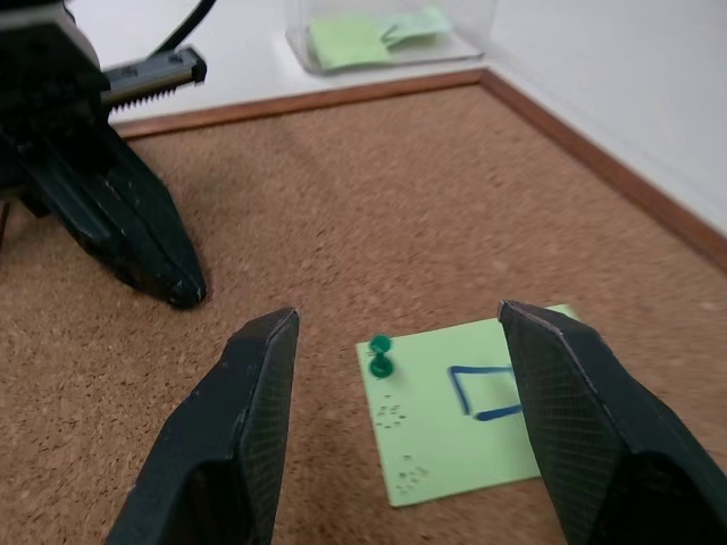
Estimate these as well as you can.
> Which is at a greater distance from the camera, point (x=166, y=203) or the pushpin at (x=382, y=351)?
point (x=166, y=203)
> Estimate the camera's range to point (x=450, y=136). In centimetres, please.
24.0 cm
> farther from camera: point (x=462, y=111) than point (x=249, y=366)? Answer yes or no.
yes
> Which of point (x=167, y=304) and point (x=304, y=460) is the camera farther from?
point (x=167, y=304)
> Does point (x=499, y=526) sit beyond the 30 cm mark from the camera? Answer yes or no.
no
